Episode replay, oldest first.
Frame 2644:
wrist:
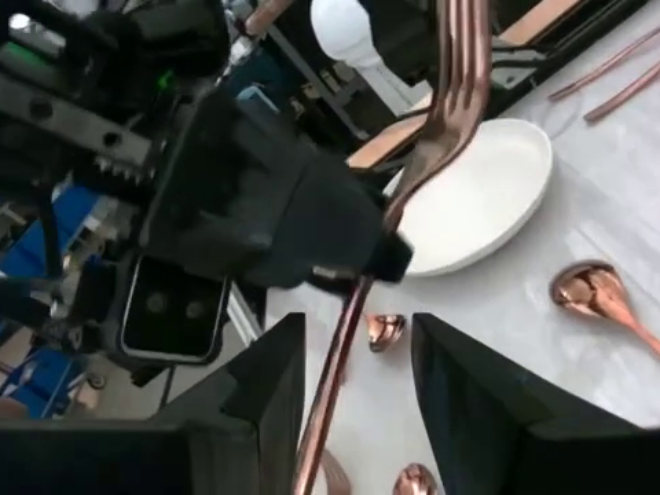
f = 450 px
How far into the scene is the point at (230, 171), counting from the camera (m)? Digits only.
0.150

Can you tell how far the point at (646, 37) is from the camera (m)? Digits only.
0.424

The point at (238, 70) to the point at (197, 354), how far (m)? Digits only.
2.335

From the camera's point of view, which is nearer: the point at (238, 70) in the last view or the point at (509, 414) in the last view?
point at (509, 414) in the last view

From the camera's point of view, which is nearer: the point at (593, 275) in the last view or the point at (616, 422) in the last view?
point at (616, 422) in the last view

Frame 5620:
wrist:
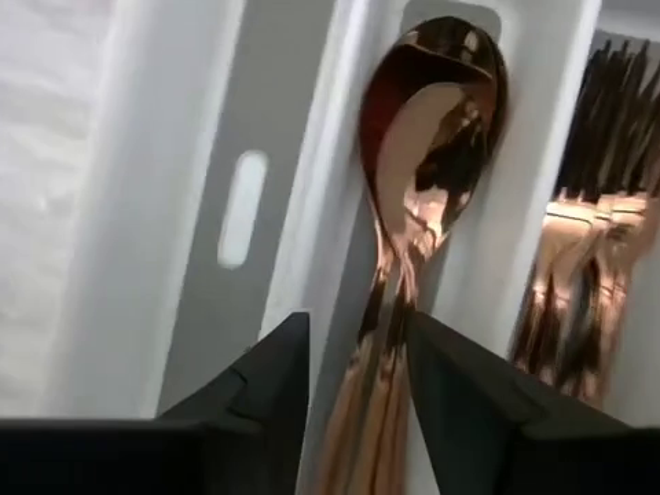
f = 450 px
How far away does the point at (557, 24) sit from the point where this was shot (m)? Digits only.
0.119

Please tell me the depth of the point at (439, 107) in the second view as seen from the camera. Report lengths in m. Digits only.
0.133

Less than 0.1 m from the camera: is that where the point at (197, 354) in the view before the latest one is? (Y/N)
N

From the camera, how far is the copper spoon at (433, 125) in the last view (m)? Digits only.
0.134

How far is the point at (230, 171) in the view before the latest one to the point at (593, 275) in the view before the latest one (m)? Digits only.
0.264

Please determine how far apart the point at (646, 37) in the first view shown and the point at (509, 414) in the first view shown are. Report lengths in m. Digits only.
0.505

